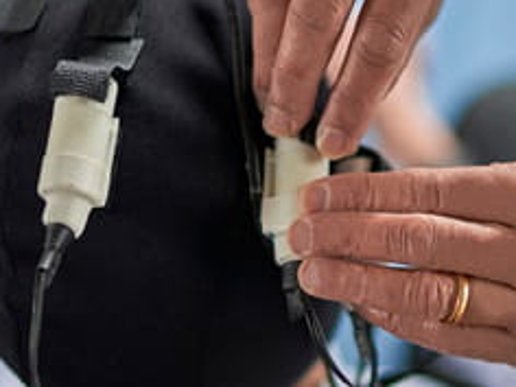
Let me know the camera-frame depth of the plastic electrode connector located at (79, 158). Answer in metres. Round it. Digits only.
0.63
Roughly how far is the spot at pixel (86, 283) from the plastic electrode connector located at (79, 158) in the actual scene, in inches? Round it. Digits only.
3
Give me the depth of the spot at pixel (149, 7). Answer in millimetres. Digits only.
697
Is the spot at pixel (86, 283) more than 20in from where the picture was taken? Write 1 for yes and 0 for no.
1
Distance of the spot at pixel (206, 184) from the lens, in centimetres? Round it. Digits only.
69
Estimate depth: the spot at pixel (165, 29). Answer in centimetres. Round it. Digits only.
70
